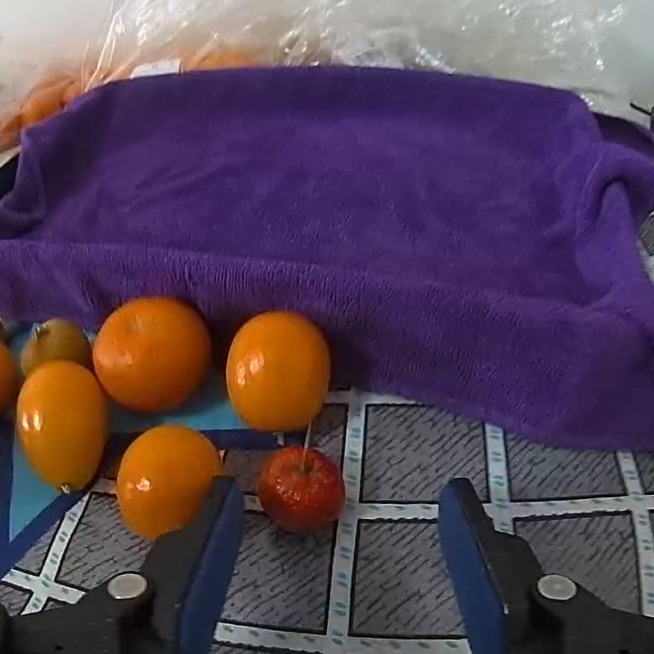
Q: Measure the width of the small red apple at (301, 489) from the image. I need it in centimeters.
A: 2.2 cm
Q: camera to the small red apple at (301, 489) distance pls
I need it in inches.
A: 5.0 in
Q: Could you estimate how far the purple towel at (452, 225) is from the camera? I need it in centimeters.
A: 21.0 cm
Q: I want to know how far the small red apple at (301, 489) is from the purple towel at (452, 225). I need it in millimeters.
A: 137 mm
